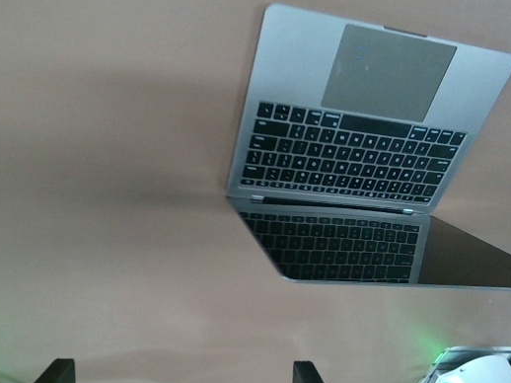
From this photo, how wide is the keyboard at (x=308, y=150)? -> 4.0 inches wide.
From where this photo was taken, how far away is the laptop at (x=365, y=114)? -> Looks like 17.2 inches.
